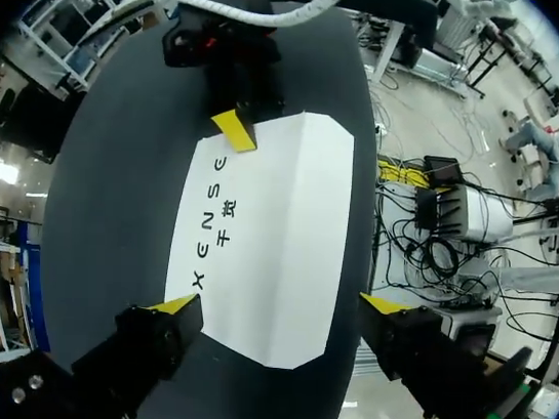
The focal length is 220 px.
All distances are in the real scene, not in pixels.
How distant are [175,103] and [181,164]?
4.80 inches

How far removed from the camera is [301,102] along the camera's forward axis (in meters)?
0.279

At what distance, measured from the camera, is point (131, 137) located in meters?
0.294

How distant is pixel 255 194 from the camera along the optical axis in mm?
162

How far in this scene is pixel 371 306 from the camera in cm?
8.9

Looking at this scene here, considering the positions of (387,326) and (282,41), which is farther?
(282,41)

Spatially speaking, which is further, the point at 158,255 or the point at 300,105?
the point at 300,105

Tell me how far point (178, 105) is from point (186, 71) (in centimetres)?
9.0

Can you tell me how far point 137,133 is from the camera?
0.965 ft

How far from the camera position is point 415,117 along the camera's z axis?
1.097 m

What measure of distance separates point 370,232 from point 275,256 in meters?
0.147

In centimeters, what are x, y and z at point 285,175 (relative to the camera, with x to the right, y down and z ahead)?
(0.4, -2.4, 15.2)

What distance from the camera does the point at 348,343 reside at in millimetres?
212

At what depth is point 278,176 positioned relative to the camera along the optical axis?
0.155m

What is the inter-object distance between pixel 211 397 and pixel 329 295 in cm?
24.9

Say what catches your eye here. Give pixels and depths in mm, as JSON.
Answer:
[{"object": "worktop", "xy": [126, 175], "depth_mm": 279}, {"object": "box", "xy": [279, 227], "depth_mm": 144}]

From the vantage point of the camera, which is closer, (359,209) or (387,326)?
(387,326)

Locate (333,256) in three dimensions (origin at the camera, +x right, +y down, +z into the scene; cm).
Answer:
(3.8, 3.2, 14.4)
